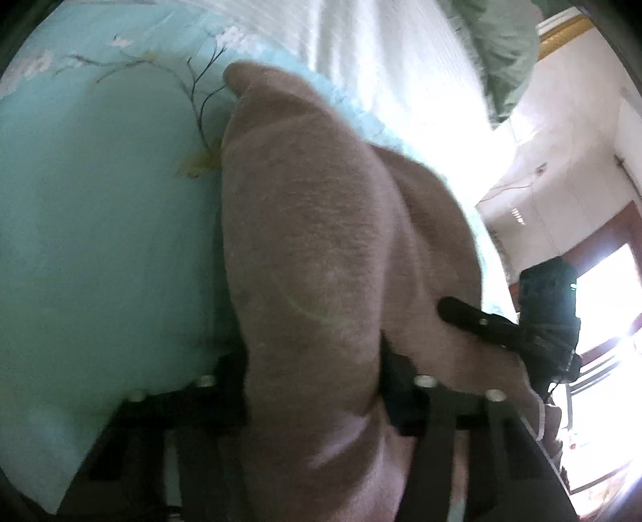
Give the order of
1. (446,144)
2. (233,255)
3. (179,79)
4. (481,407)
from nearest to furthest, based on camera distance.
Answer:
(481,407) < (233,255) < (179,79) < (446,144)

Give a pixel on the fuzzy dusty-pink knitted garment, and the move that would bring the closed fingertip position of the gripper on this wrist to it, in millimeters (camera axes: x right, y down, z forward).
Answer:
(321, 249), offset (2, -42, -39)

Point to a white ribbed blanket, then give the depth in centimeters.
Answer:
(385, 72), 25.9 centimeters

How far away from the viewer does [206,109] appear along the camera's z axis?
195 mm

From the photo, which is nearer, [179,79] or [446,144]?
[179,79]

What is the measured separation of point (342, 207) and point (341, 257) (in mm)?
22

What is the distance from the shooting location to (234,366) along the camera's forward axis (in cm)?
8.8

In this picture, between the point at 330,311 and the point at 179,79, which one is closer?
the point at 330,311

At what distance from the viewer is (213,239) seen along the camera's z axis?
143 mm

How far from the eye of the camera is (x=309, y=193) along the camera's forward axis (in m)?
0.098

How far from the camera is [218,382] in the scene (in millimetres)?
79

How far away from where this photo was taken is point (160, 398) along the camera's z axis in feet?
0.215

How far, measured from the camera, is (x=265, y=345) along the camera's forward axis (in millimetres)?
86

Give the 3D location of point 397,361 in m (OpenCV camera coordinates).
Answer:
(0.033, 0.037, 0.090)

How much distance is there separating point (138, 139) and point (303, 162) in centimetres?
17.1

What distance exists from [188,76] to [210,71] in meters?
0.027

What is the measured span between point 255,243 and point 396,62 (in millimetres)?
347

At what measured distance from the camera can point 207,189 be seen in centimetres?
15.6

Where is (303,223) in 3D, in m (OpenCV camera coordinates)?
(-0.005, -0.017, 0.094)
